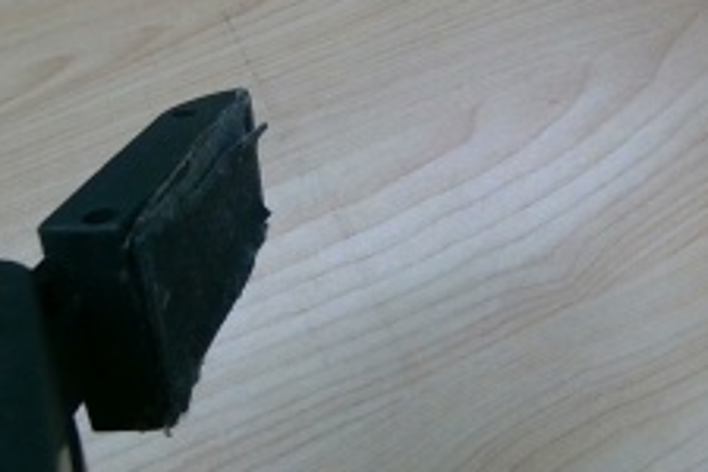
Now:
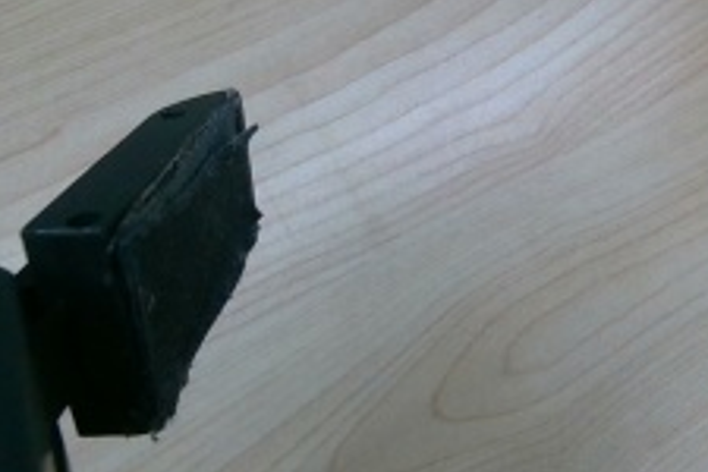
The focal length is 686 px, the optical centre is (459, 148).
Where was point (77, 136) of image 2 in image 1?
hidden
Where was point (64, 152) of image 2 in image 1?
hidden
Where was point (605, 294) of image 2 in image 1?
[627, 444]
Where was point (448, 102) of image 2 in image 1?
[482, 240]
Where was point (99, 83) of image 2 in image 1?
hidden
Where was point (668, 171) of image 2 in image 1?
[692, 320]
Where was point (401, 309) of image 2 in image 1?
[429, 450]
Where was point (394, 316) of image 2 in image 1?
[423, 456]
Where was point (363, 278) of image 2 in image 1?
[394, 415]
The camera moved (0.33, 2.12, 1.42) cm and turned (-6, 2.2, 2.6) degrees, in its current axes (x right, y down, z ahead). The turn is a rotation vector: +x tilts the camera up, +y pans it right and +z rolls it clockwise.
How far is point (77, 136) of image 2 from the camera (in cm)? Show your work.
Same point in image 1: hidden, so can't triangulate
Depth ≈ 20.7 cm
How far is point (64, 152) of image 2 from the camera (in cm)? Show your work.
Same point in image 1: hidden, so can't triangulate
Depth ≈ 20.4 cm
